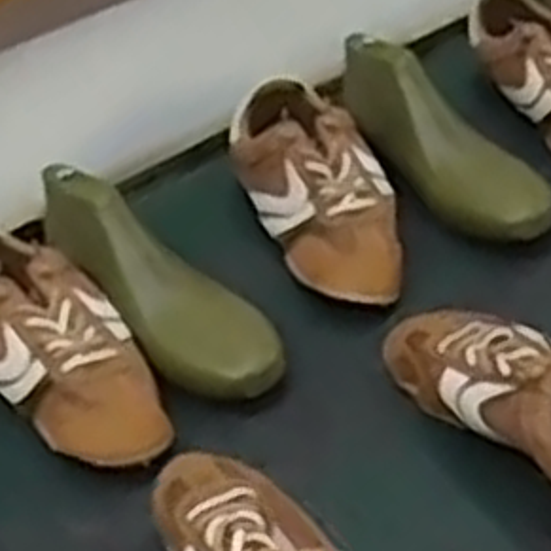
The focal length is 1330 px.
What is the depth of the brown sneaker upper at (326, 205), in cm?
103.9
